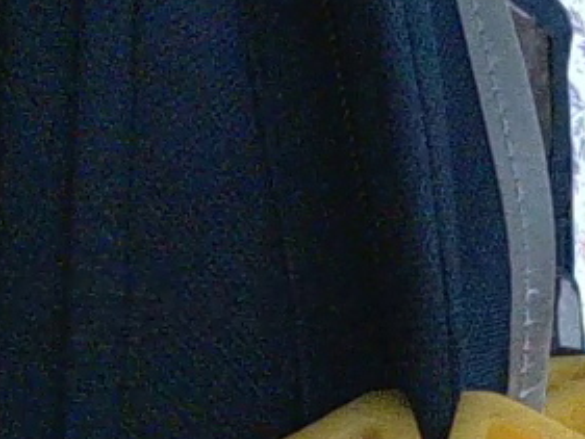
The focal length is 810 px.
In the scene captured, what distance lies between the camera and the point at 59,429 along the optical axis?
83 millimetres

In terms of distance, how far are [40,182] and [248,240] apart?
2.2 centimetres

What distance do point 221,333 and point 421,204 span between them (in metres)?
0.025

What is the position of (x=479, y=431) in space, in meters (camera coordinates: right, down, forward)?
(0.019, 0.021, 0.081)

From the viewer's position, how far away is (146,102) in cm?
8.9

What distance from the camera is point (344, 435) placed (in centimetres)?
8.3

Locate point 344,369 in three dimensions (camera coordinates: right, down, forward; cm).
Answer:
(0.6, 1.7, 9.2)

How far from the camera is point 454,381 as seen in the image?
0.278ft

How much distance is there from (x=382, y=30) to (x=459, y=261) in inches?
1.14

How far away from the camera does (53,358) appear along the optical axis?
8.4cm

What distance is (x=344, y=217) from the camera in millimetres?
91

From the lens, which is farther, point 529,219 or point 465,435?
point 529,219

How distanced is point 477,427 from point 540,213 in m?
0.034

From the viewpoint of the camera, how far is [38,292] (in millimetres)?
86

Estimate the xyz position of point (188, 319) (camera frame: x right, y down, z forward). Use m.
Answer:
(-0.010, 0.010, 0.088)

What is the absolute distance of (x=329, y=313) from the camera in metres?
0.092

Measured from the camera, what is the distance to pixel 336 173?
9.1 cm

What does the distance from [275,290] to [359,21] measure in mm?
30

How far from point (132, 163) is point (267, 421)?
0.031 m
